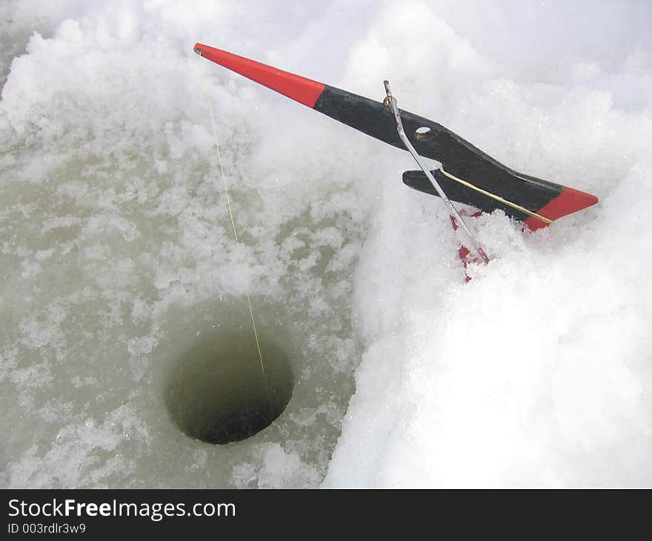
Question: Could you tell me whether the ice fishing rod at (428, 144) would fit into a gap 0.1 meters wide? True or false?
Answer: True

Question: Estimate the round hole in ice at (227, 384)'s real width, not how big it looks in the image. Use meters. Leave out the unit.
Answer: 0.13

Question: Is the round hole in ice at (227, 384) nearer the camera than the ice fishing rod at (428, 144), or is it the reverse?
Answer: ice fishing rod

